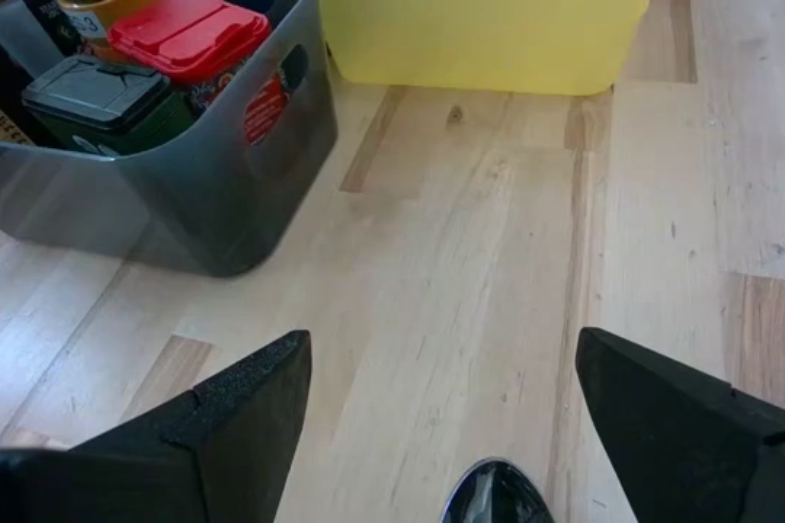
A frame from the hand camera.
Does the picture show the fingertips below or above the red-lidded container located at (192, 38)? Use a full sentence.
The fingertips appear below the red-lidded container located at (192, 38) in the picture.

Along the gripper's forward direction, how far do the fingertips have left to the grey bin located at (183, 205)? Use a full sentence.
The forward distance from the fingertips along the gripper's axis to the grey bin is 80 mm.

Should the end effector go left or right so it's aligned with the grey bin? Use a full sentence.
With the gripper as reference, the grey bin sits to the left.

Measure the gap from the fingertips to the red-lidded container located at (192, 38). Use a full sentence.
The red-lidded container lies roughly 160 mm from the fingertips.

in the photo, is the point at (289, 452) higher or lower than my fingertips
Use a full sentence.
In the photo, the point at (289, 452) appears lower than the fingertips.

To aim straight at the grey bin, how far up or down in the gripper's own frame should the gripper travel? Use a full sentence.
In the wrist camera image, the vertical offset of the grey bin from the gripper's pointing line is 16 mm up.

